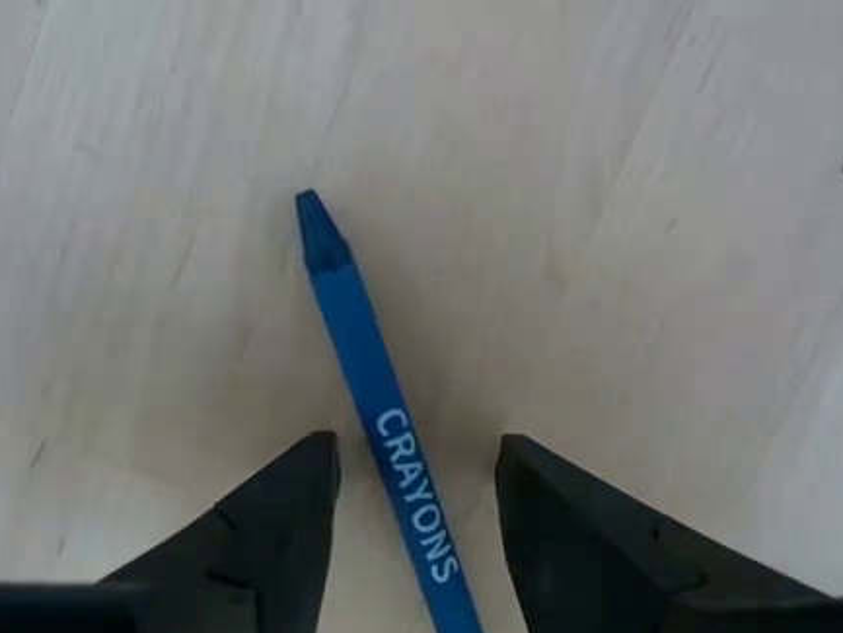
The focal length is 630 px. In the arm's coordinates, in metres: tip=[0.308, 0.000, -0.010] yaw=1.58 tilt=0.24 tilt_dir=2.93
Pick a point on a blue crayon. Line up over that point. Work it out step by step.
Blue crayon: at (341, 295)
Spot straight below the gripper: (416, 466)
Offset right in the image: about -0.013 m
Offset up in the image: about 0.030 m
Image right, in the arm's axes = (cos(yaw), sin(yaw)) = (cos(1.58), sin(1.58)) = (-0.009, 1.000)
Image up, in the arm's axes = (-sin(yaw), cos(yaw)) = (-1.000, -0.009)
Move = offset right * image right + offset up * image up = -0.013 * (-0.009, 1.000) + 0.030 * (-1.000, -0.009) = (-0.030, -0.013) m
Target = tip + move = (0.308, 0.000) + (-0.030, -0.013) = (0.278, -0.013) m
Distance to move = sqrt((-0.030)^2 + (-0.013)^2) = 0.033 m
Already lined up (within 0.02 m)? 0.033 >= 0.02, so no
